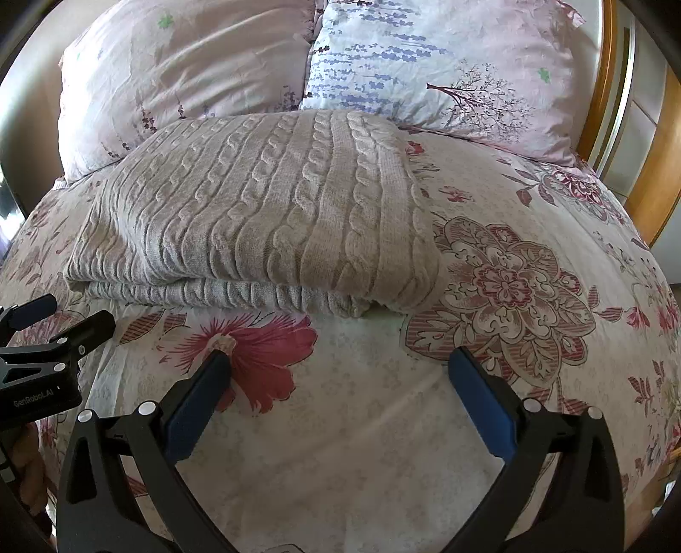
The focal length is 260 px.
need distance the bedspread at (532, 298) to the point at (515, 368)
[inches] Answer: I get 2.1 in.
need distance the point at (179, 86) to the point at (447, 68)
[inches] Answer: I get 13.2 in.
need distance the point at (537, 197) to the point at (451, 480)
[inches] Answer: I get 10.5 in.
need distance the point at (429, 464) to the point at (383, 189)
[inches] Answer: I get 5.0 in.
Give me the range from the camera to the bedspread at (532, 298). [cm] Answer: Maybe 13.0 cm.
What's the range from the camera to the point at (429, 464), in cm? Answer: I'd say 7.8 cm.
